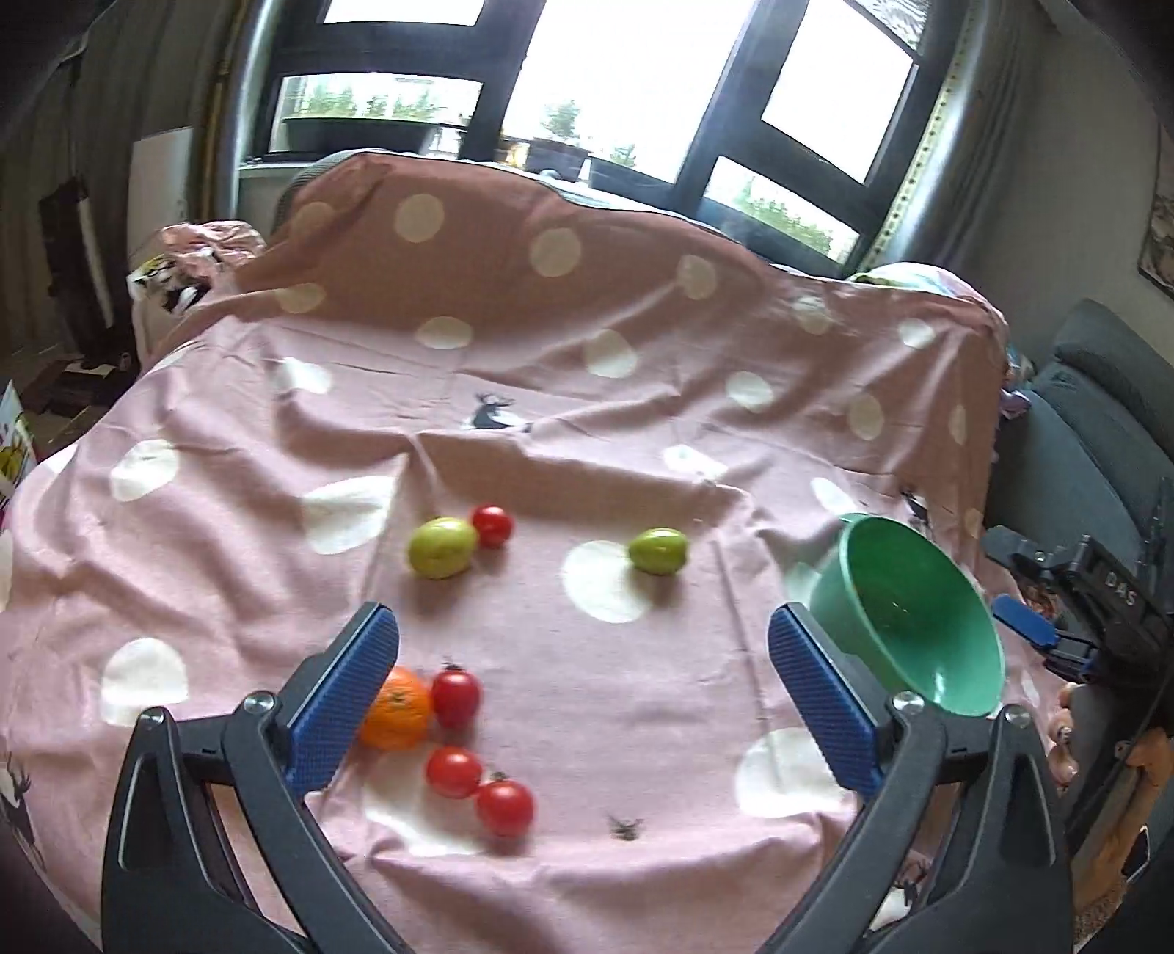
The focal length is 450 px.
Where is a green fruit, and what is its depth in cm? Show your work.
Position in the image: (658, 551)
Edges: (628, 551), (687, 551)
Span in pixels = 687 − 628 = 59 px
Actual span ≈ 4.2 cm
Depth = focal length × actual span / span in pixels = 450 × 4.2 / 59 = 32.0 cm
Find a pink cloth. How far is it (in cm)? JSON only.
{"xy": [711, 392], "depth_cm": 54.4}
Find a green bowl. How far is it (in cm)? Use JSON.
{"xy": [890, 597], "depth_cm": 35.7}
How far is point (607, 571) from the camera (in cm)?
31.7
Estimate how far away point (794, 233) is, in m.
1.228
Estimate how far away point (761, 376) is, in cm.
58.0
